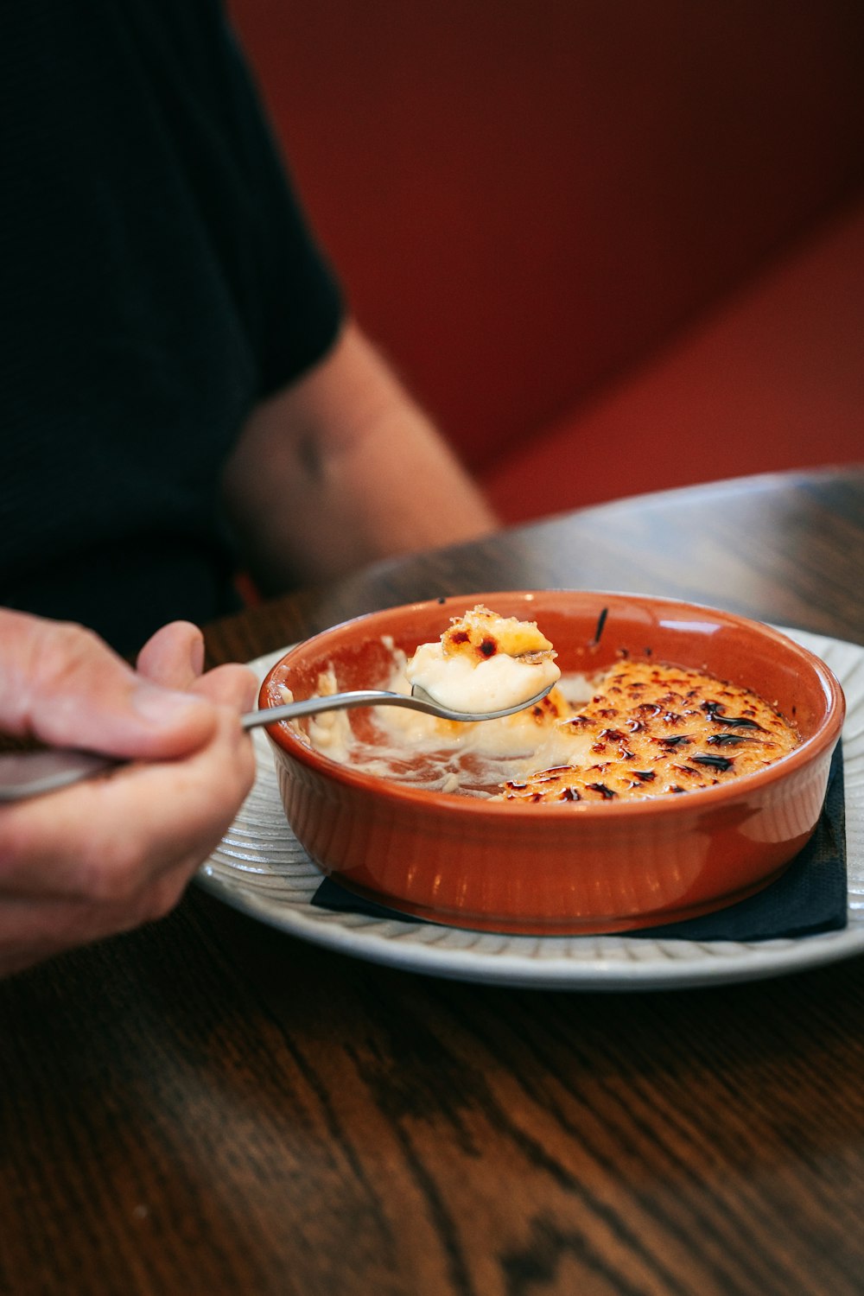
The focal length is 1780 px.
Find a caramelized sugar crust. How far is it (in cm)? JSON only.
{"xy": [658, 738], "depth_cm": 47.3}
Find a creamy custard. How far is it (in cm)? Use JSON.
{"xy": [560, 728], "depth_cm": 49.5}
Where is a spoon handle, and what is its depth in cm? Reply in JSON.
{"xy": [328, 705], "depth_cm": 42.4}
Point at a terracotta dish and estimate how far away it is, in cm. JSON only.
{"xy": [560, 839], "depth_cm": 41.6}
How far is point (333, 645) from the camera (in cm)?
52.3
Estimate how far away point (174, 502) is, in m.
0.739
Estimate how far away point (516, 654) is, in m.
0.500
